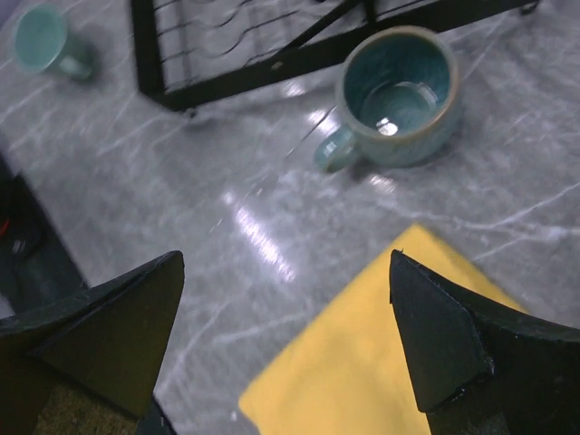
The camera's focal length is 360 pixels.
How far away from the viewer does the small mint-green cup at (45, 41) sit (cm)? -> approximately 46.8 centimetres
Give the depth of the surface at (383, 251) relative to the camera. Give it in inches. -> approximately 12.8 inches
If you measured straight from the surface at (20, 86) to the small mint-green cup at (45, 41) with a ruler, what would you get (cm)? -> approximately 11.8 centimetres
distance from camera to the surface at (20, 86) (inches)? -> approximately 21.2 inches
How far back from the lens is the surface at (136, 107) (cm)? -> approximately 46.3 centimetres
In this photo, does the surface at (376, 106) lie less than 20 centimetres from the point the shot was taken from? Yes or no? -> no
